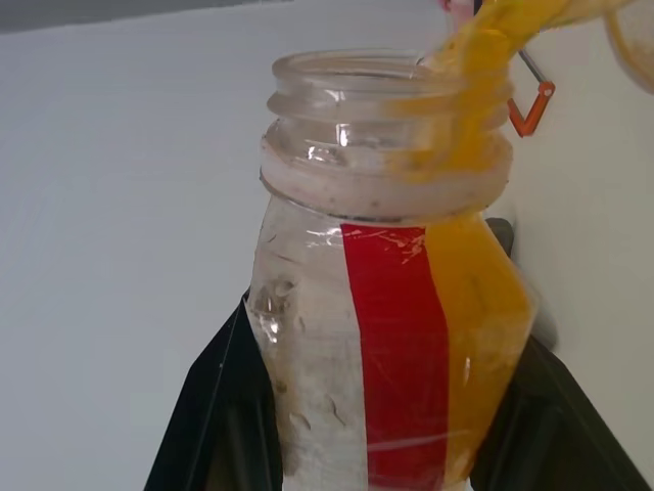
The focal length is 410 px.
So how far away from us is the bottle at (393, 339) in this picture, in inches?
approx. 2.4 in
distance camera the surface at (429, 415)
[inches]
approx. 2.5 in
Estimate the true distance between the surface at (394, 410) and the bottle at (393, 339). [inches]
approx. 0.5 in
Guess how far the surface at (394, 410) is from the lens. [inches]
approx. 2.5 in
